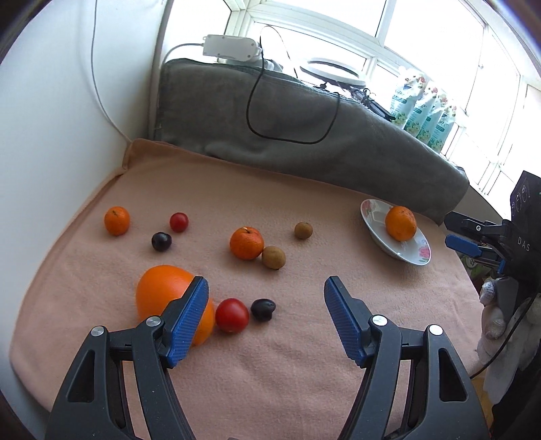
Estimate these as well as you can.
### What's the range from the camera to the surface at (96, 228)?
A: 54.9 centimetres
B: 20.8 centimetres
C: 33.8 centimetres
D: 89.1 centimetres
B

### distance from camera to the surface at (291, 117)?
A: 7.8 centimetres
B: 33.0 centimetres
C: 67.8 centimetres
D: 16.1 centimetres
B

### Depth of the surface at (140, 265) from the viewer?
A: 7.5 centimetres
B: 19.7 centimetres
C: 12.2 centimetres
B

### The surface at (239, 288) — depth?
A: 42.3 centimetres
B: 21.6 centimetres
B

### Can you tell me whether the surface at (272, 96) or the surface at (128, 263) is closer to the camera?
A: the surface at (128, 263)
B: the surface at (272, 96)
A

